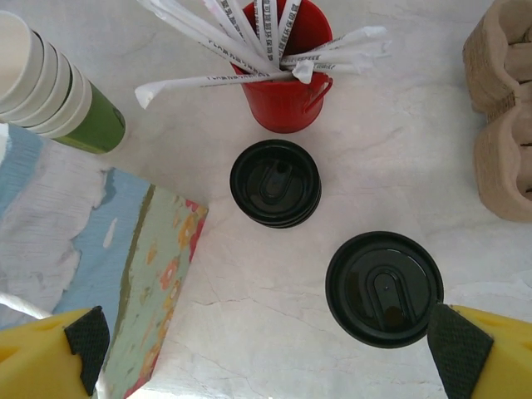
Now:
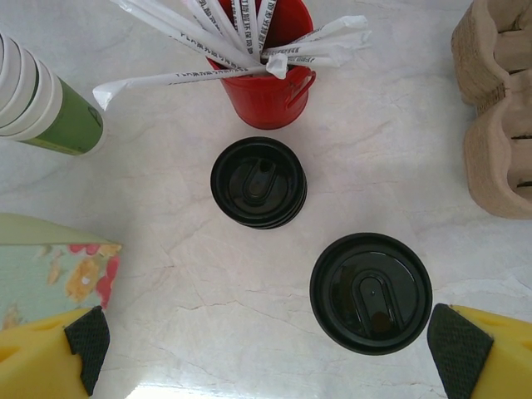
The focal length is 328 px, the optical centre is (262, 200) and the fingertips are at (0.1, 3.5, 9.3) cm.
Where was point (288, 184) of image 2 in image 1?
[304, 185]
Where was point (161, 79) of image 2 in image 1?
[194, 82]
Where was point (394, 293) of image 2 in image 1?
[407, 288]
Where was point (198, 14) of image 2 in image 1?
[224, 22]
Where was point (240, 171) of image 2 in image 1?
[257, 172]
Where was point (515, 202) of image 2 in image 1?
[524, 206]
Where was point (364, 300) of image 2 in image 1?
[378, 295]
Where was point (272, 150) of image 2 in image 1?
[289, 152]
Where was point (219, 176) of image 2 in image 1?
[237, 176]
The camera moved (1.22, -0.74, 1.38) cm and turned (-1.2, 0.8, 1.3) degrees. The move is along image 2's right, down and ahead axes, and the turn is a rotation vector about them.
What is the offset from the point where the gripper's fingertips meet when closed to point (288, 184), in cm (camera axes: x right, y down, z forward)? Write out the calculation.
Same point in image 1: (304, 185)
Lens distortion: small
Without the rotation = (304, 185) rotated by (1.2, -0.8, -1.3) degrees = (299, 177)
Parallax in x = 299 - 288 = 11 px
Pixels from centre = 299 - 262 = 37 px
Depth = (focal length × move right - pixels from centre × move ahead) / parallax = (328 × 1.22 - 37 × 1.38) / 11 = (400.16 - 51.06) / 11 = 349.1 / 11 = 31.7 cm
Right of the camera = (x - centre x) × depth / focal length = (288 - 262) × 31.7 / 328 = 2.5 cm
Down from the camera = (y - centre y) × depth / focal length = (184 - 200) × 31.7 / 328 = -1.5 cm
From the fingertips = (right, down, depth) - fingertips = (2.5, -1.5, 31.7) - (0.1, 3.5, 9.3) = (2.4, -5.0, 22.4) cm
Is that point where the fingertips would close? no
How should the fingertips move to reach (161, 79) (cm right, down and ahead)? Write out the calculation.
Same point in image 1: (194, 82)
Lens distortion: small
Without the rotation = (194, 82) rotated by (1.2, -0.8, -1.3) degrees = (186, 75)
Parallax in x = 186 - 161 = 25 px
Pixels from centre = 186 - 262 = -76 px
Depth = (focal length × move right - pixels from centre × move ahead) / parallax = (328 × 1.22 - (-76) × 1.38) / 25 = (400.16 - (-104.88)) / 25 = 505.04 / 25 = 20.2 cm
Right of the camera = (x - centre x) × depth / focal length = (161 - 262) × 20.2 / 328 = -6.2 cm
Down from the camera = (y - centre y) × depth / focal length = (79 - 200) × 20.2 / 328 = -7.5 cm
From the fingertips = (right, down, depth) - fingertips = (-6.2, -7.5, 20.2) - (0.1, 3.5, 9.3) = (-6.3, -11.0, 10.9) cm
Is that point where the fingertips would close? no
